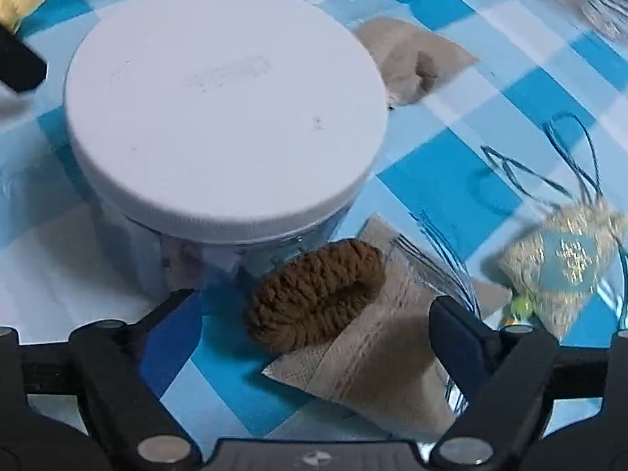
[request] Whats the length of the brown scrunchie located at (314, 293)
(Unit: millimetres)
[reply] 49 millimetres
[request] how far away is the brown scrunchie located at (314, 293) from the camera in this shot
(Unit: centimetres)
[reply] 15.1 centimetres
